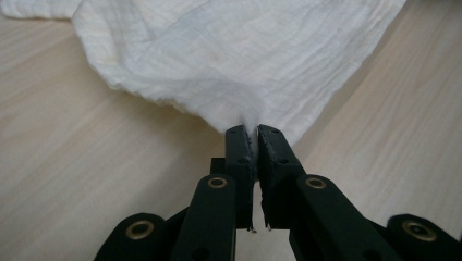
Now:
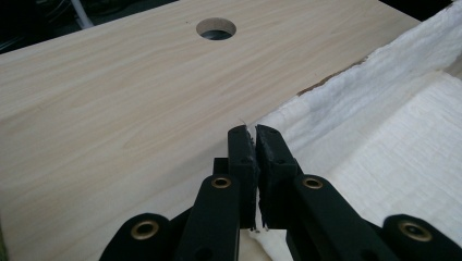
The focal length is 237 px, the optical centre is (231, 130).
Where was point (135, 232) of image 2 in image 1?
on the gripper
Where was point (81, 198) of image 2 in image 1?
out of view
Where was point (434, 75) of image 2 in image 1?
out of view
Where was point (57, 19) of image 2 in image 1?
out of view
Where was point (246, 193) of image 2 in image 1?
on the gripper
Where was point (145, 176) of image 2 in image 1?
out of view
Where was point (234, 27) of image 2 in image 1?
out of view
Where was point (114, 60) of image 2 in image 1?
out of view
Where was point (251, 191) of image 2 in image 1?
on the gripper
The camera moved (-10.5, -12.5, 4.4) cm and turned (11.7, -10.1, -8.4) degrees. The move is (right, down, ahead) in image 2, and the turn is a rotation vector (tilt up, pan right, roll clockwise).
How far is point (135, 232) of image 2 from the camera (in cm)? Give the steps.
Same point in image 1: it moves with the camera, so can't triangulate
Depth by eye: about 5.7 cm
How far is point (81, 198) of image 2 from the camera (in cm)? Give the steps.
Same point in image 1: out of view, so can't triangulate
Depth by eye: about 17.1 cm
